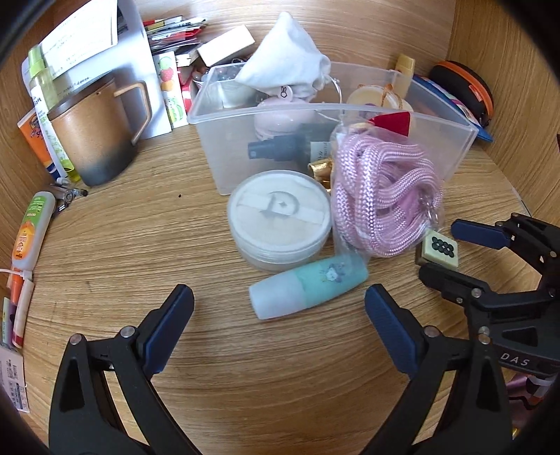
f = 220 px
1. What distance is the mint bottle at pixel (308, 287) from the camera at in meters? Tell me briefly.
Roughly 0.113 metres.
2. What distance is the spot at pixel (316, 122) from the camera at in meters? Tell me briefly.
Roughly 0.125 metres.
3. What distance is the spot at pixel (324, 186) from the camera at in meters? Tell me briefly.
Roughly 0.139 metres.
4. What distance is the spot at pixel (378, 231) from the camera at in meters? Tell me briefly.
Roughly 0.107 metres.
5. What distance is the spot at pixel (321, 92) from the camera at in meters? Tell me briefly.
Roughly 0.246 metres.
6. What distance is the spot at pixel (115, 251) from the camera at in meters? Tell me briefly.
Roughly 0.138 metres.
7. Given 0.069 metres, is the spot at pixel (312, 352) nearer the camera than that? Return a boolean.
False
